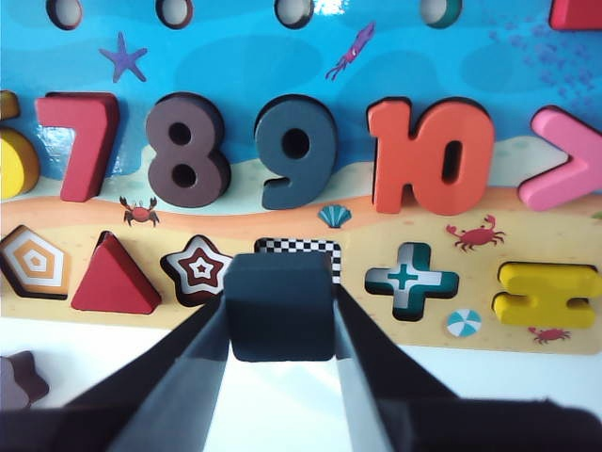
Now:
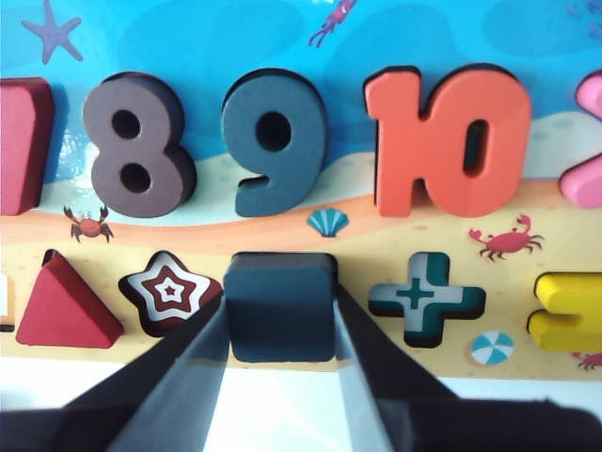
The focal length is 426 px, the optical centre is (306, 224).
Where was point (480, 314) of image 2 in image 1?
[454, 295]
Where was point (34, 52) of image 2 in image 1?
[107, 73]
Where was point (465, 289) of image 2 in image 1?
[443, 274]
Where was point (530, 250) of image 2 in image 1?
[494, 244]
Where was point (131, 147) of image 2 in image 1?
[182, 151]
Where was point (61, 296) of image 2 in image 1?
[114, 269]
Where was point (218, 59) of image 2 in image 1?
[254, 85]
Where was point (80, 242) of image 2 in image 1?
[131, 226]
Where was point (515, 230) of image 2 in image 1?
[483, 227]
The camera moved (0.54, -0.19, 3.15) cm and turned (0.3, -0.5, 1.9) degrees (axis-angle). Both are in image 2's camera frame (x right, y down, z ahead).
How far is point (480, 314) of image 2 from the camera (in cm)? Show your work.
Same point in image 1: (454, 295)
Lens distortion: small
Without the rotation = (454, 295) rotated by (-0.3, 0.5, -1.9) degrees = (461, 292)
Parallax in y = 292 - 314 = -22 px
Pixels from centre = 292 - 224 = 68 px
Depth = (focal length · move down - pixels from centre · move ahead) / parallax = (426 · (-0.19) - 68 · 3.15) / (-22) = (-80.94 - 214.2) / (-22) = -295.14 / (-22) = 13.4 cm
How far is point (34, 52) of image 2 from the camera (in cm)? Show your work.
Same point in image 1: (107, 73)
Lens distortion: small
Without the rotation = (107, 73) rotated by (-0.3, 0.5, -1.9) degrees = (107, 83)
Parallax in x = 107 - 34 = 73 px
Pixels from centre = 107 - 306 = -199 px
Depth = (focal length · move right - pixels from centre · move ahead) / parallax = (426 · 0.54 - (-199) · 3.15) / 73 = (230.04 - (-626.85)) / 73 = 856.89 / 73 = 11.7 cm
